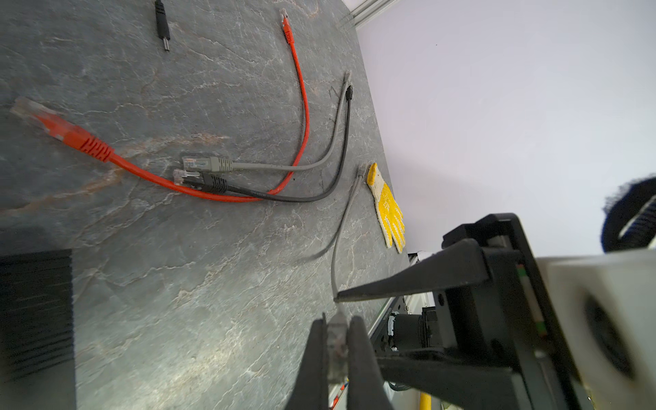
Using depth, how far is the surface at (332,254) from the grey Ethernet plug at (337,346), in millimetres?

275mm

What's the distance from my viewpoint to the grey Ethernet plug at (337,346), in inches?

3.2in

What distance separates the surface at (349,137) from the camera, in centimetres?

48.6cm

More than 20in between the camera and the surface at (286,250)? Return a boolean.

false

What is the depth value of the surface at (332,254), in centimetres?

35.4cm

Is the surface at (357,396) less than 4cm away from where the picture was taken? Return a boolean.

false

